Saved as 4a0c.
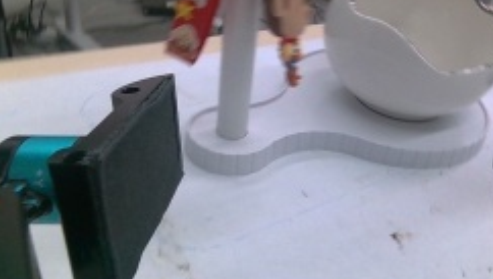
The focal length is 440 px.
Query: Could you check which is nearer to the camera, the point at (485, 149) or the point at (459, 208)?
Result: point at (459, 208)
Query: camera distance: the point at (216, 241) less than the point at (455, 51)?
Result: yes
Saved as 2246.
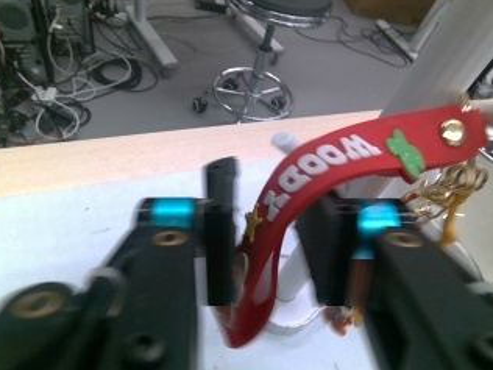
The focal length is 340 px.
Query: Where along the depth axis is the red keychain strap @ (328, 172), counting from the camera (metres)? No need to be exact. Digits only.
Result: 0.09
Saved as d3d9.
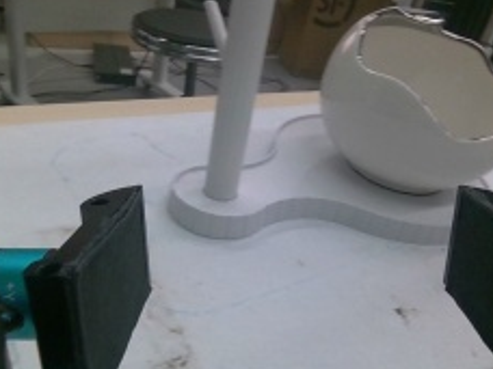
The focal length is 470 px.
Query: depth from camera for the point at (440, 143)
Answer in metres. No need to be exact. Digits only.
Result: 0.27
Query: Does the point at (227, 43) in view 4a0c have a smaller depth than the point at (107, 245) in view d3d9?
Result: no
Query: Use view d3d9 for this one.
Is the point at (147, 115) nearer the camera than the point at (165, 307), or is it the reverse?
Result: point at (165, 307)
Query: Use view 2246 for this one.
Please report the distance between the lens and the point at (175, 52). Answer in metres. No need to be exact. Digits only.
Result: 1.62
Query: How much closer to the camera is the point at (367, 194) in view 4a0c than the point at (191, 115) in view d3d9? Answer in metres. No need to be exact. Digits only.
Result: 0.13
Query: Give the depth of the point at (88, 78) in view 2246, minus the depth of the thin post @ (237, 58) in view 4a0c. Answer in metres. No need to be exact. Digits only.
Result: 1.10
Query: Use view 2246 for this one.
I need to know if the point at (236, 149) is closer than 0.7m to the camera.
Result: yes
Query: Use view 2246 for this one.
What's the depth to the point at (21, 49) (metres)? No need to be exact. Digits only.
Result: 1.15
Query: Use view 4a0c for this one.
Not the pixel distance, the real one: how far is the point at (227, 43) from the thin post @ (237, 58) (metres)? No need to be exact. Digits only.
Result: 0.01
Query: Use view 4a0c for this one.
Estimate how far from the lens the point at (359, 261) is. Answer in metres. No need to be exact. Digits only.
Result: 0.23
